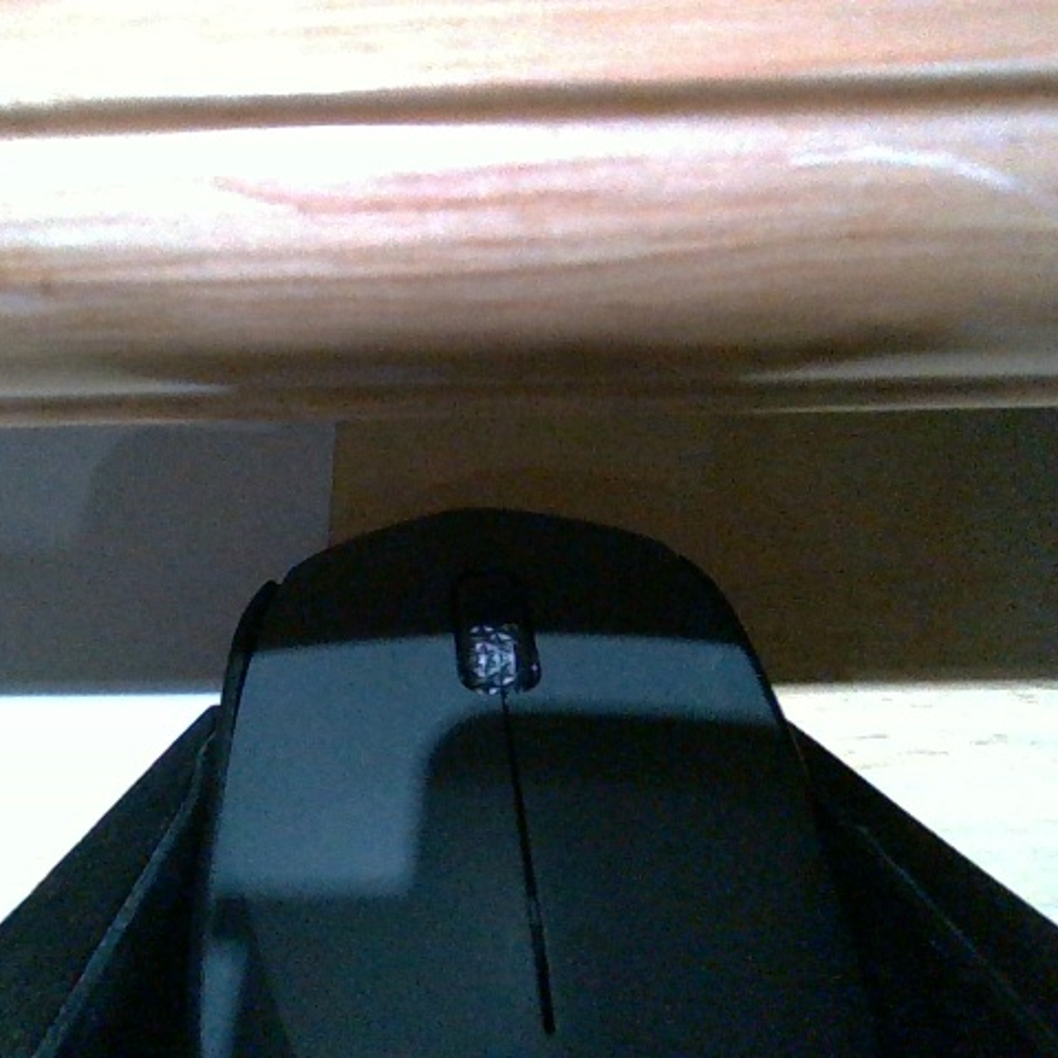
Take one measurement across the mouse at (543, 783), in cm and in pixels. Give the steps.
Physical size ~ 5.5 cm
Edge pixels: (212, 783), (805, 783)
Apparent size = 805 - 212 = 593 px
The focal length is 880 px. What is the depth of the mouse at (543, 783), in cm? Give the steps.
Depth = focal length * physical size / apparent size = 880 * 5.5 / 593 = 8.2 cm
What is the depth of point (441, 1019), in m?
0.07
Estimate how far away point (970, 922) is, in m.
0.07
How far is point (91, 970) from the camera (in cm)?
6.4
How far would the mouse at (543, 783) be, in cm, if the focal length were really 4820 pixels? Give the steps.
Depth = focal length * physical size / apparent size = 4820 * 5.5 / 593 = 44.7 cm
